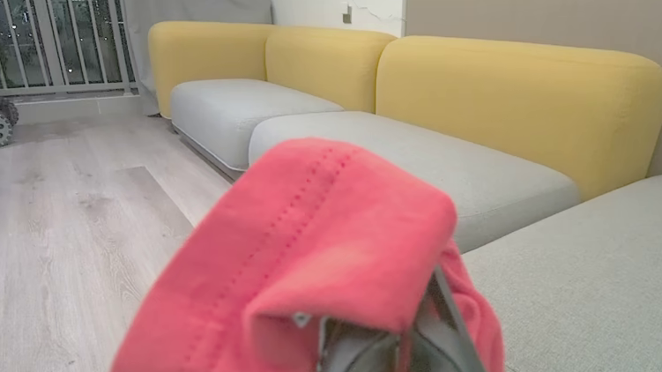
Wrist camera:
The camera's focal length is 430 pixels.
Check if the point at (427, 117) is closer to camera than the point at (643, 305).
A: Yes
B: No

B

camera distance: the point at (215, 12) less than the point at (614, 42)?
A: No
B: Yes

A

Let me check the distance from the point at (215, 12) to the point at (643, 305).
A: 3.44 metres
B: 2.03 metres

A

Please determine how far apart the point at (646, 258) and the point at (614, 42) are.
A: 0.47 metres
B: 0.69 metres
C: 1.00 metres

C

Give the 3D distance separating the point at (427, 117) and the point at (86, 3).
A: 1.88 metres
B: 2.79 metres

B

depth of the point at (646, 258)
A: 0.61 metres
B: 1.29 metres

A

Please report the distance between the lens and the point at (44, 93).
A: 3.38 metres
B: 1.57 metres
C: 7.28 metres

A

